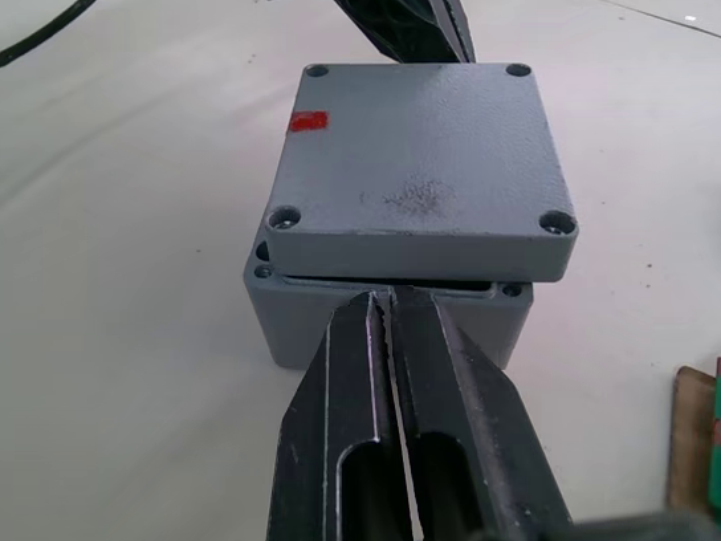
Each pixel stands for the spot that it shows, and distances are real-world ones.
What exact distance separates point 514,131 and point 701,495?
0.10 meters

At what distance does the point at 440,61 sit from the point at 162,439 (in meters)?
0.14

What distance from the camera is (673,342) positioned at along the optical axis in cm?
17.0

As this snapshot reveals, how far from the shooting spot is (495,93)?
5.55 inches

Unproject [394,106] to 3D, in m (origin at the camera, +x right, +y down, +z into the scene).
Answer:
(0.009, -0.043, 0.138)

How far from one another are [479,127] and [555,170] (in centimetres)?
2.3

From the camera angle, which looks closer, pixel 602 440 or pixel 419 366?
pixel 419 366

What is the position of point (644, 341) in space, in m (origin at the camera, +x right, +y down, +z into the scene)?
(0.092, 0.023, 0.169)

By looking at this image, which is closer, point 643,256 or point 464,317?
point 464,317

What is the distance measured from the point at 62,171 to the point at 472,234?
7.07 inches

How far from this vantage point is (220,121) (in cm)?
23.5

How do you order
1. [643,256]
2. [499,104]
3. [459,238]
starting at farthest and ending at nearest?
[643,256]
[499,104]
[459,238]

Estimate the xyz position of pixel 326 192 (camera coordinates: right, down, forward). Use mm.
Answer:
(-8, -17, 113)

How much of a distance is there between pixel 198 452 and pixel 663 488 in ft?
0.41

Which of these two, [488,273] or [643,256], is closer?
[488,273]

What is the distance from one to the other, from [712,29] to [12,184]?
15.55 inches

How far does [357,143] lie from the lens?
0.13m

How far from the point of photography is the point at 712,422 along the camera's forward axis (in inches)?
5.75

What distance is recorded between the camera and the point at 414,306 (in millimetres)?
100

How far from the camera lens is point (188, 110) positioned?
0.24m

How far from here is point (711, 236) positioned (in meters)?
0.20

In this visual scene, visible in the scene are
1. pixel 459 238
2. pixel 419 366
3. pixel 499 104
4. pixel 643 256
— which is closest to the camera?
pixel 419 366

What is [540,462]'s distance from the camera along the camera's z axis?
62 millimetres
